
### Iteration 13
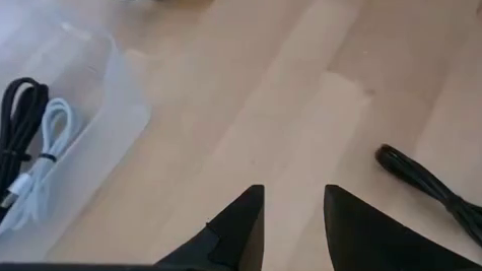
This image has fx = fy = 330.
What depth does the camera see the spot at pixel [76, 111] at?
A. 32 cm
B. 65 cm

A

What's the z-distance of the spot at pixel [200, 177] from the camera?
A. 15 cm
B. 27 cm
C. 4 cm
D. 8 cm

B

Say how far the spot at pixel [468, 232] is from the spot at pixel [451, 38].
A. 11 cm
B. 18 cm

B

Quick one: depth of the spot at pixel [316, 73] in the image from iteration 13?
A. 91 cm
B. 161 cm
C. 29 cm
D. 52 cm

C

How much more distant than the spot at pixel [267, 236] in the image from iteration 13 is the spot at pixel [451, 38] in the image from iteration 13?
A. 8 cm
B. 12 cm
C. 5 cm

C


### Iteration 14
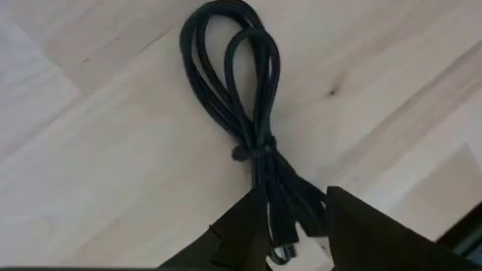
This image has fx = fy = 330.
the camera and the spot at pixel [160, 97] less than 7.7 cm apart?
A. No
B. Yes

A


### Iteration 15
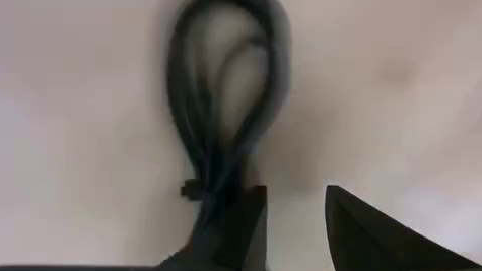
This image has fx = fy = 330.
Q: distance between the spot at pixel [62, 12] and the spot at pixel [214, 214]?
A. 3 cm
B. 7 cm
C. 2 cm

B


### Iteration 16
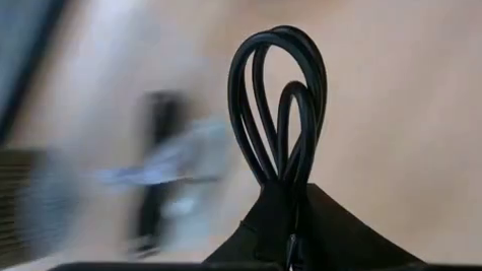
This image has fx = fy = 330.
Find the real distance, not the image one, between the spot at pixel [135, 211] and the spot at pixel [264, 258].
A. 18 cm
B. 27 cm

B

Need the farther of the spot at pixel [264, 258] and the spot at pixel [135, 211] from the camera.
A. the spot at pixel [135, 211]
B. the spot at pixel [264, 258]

A

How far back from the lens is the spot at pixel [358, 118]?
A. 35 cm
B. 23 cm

B

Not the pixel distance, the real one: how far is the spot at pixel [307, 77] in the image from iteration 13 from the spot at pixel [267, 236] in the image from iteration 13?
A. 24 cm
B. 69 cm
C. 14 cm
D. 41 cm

C

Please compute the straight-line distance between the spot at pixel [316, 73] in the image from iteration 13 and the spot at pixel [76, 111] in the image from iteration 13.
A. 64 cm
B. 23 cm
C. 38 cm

B

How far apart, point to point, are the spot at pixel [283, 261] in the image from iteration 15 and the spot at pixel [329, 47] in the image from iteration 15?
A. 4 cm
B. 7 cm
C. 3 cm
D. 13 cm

B

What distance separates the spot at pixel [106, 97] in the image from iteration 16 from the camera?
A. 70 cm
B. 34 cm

B

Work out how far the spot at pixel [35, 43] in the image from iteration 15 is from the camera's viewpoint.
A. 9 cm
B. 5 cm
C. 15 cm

A

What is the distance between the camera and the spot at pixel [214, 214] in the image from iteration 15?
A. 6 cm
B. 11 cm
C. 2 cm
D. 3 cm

B

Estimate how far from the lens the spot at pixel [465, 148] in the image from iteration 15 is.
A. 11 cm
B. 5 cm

A

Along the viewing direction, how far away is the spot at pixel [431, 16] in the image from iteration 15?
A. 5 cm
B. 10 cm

B

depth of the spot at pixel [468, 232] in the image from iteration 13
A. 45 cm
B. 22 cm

B

